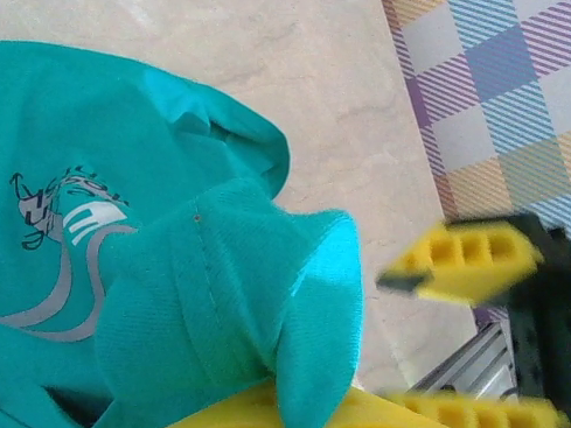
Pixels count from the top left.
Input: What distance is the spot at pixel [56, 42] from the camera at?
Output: About 34.2 cm.
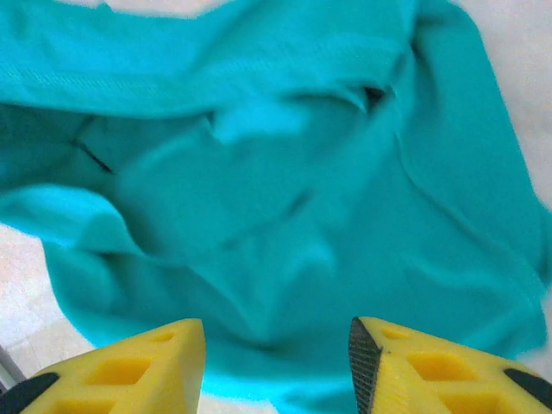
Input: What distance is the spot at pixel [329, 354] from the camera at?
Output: About 16.5 cm.
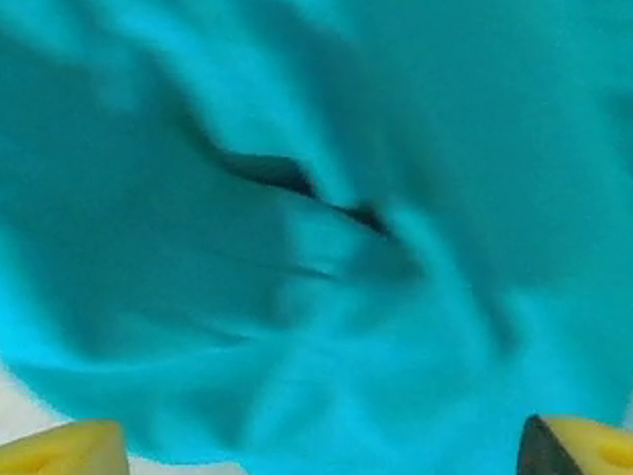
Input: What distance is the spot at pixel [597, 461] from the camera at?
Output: About 7.9 cm.
